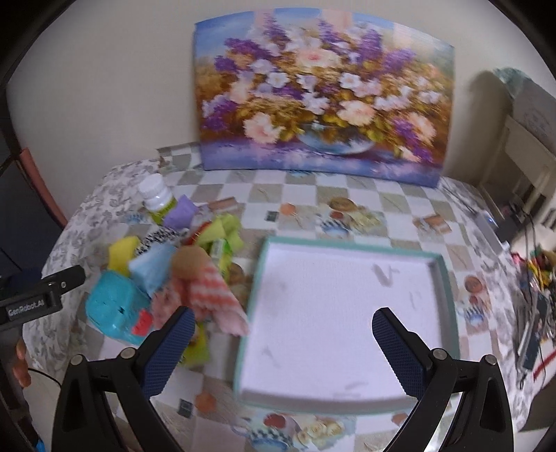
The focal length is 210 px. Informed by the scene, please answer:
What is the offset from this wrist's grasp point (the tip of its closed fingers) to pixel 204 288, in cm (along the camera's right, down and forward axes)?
(-9.2, 1.5, 10.7)

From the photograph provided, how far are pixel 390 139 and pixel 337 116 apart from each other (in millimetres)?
127

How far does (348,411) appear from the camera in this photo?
0.190 m

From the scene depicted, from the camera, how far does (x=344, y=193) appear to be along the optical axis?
1.353 feet

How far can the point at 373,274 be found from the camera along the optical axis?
301 mm

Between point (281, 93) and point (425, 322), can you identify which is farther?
point (281, 93)

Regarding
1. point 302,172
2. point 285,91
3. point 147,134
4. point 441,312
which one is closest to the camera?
point 441,312

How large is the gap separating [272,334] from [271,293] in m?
0.059

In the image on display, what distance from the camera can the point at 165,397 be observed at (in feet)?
0.659

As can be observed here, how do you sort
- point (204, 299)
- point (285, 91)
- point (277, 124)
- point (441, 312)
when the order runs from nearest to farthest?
point (204, 299), point (441, 312), point (285, 91), point (277, 124)

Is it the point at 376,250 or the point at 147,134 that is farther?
the point at 147,134

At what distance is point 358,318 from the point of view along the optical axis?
0.263 meters

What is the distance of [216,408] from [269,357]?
0.099 m

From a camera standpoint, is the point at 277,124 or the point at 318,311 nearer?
the point at 318,311

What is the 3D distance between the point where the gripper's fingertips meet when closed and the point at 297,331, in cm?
15.1

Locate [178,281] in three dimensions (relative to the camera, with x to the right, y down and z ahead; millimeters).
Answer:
(-130, 45, 243)

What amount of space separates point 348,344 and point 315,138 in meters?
0.393

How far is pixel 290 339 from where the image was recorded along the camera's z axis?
253 millimetres

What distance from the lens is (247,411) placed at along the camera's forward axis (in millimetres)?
199

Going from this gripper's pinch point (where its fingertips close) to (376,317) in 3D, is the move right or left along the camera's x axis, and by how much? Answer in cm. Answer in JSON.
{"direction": "right", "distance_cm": 4.8}

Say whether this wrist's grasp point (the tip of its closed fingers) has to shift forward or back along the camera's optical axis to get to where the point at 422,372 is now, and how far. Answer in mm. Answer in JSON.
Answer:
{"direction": "back", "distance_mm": 75}

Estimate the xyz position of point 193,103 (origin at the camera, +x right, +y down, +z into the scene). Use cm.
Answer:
(-23.9, -38.1, 44.9)

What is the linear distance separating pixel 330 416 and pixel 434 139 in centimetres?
56.2

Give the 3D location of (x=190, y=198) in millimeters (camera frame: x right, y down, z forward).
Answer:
(-200, -103, 430)

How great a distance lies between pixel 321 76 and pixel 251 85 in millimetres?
146

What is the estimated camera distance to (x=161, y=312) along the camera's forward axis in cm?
22.2

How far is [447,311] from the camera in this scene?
24.1cm
